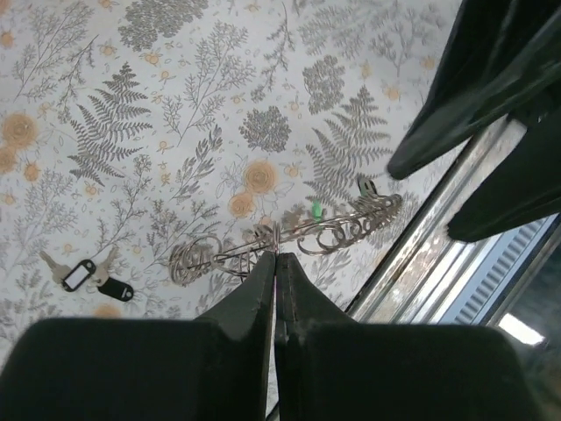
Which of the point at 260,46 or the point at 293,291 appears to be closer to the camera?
the point at 293,291

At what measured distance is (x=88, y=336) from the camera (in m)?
0.032

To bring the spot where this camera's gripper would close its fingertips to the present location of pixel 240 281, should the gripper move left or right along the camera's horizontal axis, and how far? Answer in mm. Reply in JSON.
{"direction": "left", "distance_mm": 48}

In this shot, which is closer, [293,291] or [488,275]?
[293,291]

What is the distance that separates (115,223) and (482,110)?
42.4 centimetres

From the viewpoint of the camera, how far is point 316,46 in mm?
420

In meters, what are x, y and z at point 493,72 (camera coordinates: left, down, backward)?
(-0.059, -0.040, -0.094)

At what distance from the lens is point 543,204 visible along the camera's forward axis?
3.95 inches

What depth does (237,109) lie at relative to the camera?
42.2cm

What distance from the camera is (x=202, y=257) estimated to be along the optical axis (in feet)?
1.380

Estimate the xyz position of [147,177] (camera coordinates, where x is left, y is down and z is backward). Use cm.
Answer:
(16.8, -4.7, -42.4)

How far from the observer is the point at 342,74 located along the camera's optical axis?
16.49 inches

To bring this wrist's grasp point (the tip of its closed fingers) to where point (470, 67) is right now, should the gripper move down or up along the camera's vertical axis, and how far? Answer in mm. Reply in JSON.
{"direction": "up", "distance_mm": 64}

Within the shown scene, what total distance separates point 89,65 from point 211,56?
15.6cm

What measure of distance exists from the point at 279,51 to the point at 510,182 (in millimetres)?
374

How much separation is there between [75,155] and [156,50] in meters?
0.167

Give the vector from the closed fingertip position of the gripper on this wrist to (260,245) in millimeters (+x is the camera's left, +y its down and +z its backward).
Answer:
(23, 18, -271)

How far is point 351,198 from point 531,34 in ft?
1.078

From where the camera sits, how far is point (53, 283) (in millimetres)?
425

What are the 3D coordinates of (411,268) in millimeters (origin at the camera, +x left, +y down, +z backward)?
(-157, 65, -414)

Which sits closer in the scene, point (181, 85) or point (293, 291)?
point (293, 291)

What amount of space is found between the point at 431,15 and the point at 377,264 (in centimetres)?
31.5

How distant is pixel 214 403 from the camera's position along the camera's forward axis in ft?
0.123

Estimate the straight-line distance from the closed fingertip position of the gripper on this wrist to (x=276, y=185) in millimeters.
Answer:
276

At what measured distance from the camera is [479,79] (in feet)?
0.314
